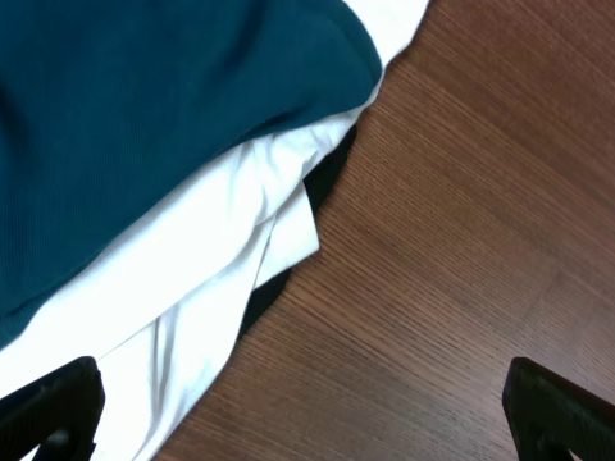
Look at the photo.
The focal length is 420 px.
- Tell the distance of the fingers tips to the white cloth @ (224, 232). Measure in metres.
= 0.086
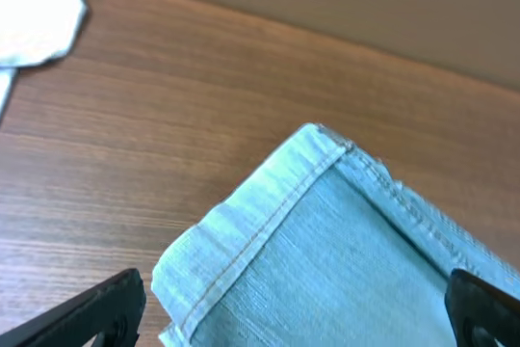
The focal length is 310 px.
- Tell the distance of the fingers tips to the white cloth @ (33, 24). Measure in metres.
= 0.286
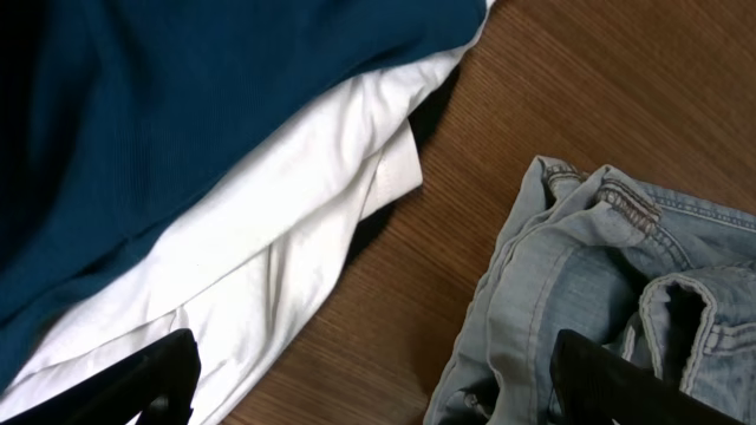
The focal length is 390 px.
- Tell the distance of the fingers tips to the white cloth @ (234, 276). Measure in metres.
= 0.093
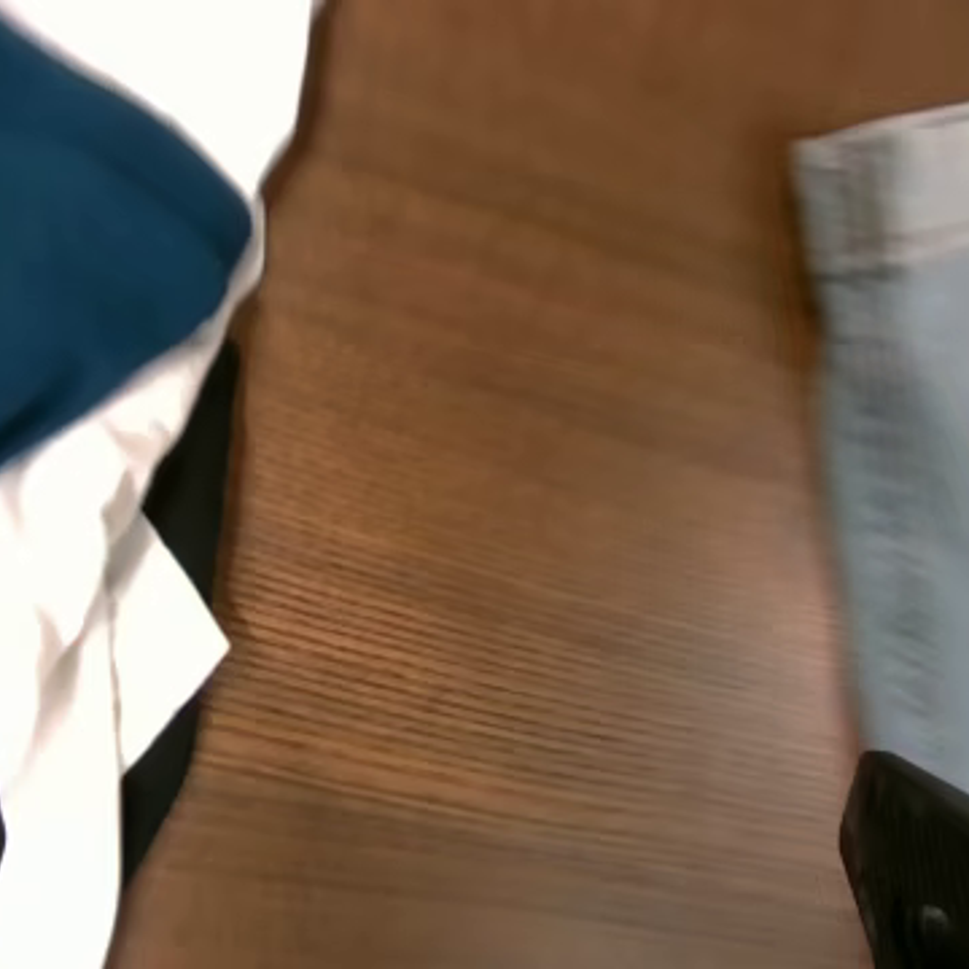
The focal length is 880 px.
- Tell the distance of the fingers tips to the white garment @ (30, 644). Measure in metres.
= 0.092
